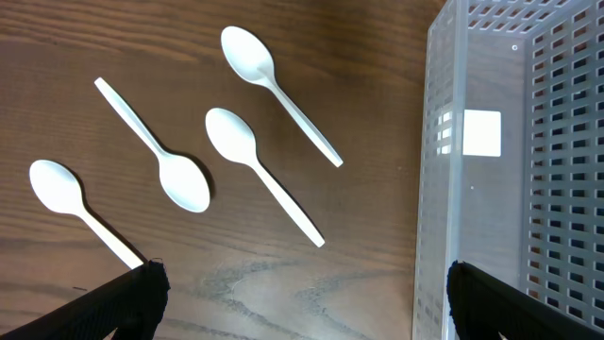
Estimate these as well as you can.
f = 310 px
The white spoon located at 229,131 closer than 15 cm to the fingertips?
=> Nope.
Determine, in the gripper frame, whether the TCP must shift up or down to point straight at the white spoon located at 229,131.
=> Down.
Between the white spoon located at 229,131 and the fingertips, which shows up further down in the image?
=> The fingertips.
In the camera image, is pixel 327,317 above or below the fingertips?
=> Below.
